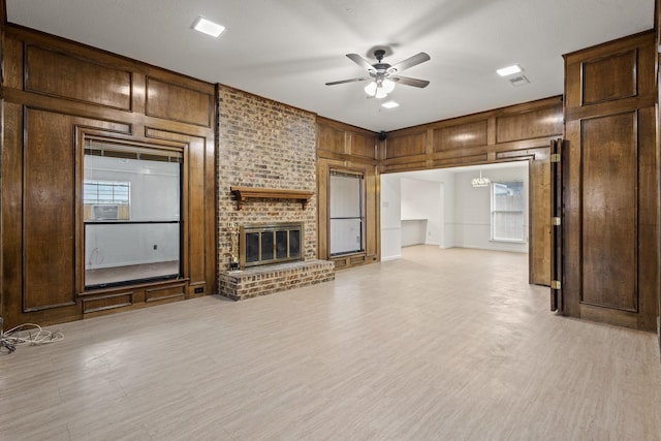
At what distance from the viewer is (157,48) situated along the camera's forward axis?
3924 millimetres

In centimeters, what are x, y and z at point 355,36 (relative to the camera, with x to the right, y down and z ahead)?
(28, -202, 364)

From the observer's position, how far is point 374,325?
364cm

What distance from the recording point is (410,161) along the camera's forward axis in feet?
24.7

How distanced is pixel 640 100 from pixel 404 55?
259 centimetres

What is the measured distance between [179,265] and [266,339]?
2212 millimetres

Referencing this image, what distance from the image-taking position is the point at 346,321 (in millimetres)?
3783

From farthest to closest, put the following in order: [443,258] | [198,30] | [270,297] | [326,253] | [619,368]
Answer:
1. [443,258]
2. [326,253]
3. [270,297]
4. [198,30]
5. [619,368]

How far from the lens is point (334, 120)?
6.99 m

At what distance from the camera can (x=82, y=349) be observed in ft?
9.98

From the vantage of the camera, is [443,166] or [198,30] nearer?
[198,30]

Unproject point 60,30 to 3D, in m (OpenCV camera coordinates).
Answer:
(-2.90, -2.04, 3.55)

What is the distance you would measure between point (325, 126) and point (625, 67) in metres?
4.67

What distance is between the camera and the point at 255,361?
2.79m

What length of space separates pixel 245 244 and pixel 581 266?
4.56m

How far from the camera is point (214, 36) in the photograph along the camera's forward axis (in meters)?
3.64

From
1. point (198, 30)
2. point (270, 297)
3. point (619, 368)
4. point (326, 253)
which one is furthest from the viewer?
point (326, 253)

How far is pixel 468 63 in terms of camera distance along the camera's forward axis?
4312 mm

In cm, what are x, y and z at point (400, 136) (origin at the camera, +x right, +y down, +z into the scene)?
(163, -195, 771)

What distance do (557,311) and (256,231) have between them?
4394 millimetres

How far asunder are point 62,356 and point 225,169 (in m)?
3.08

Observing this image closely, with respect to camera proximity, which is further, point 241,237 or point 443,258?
point 443,258

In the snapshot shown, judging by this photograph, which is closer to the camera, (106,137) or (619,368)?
(619,368)
